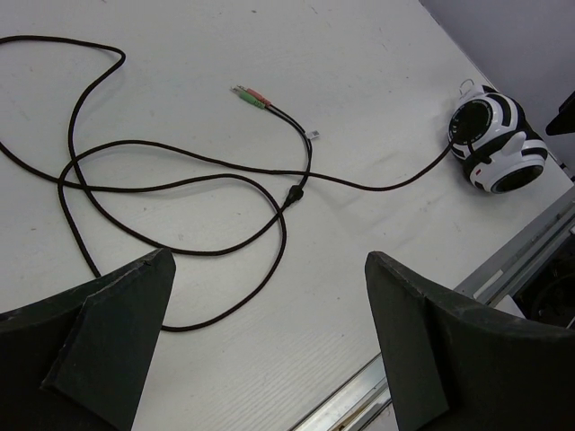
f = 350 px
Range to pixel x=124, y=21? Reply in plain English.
From where the picture was taken, pixel x=124, y=21 is about 17.1 inches away.

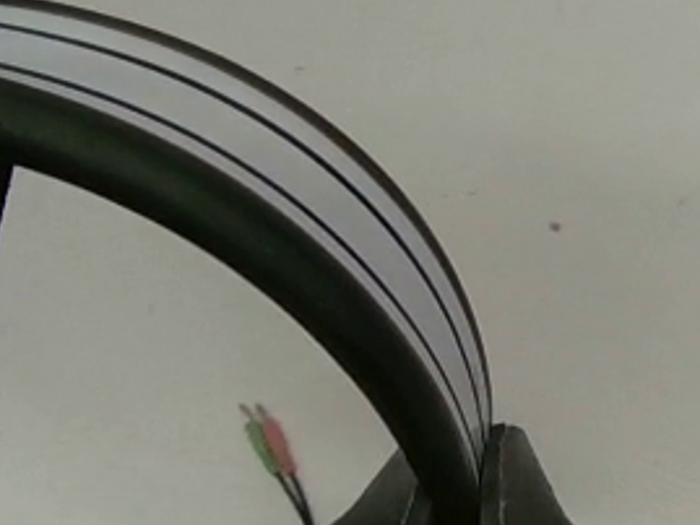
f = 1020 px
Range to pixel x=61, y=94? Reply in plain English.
From where the picture was taken, pixel x=61, y=94 is about 3.9 inches away.

